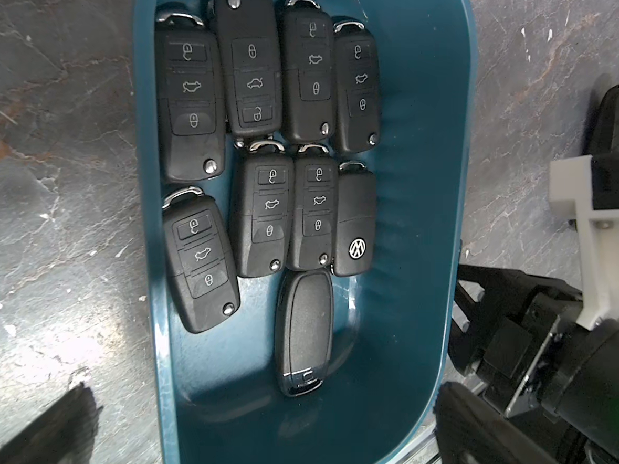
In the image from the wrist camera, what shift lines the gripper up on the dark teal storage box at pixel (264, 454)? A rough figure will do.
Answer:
Move 0 inches left and 5 inches down to align with the dark teal storage box.
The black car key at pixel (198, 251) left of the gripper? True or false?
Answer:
true
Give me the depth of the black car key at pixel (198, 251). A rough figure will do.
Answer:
7 inches or so.
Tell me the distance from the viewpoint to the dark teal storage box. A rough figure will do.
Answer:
I'd say 8 inches.
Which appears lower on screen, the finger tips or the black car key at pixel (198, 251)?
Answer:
In the picture, the finger tips appear lower than the black car key at pixel (198, 251).
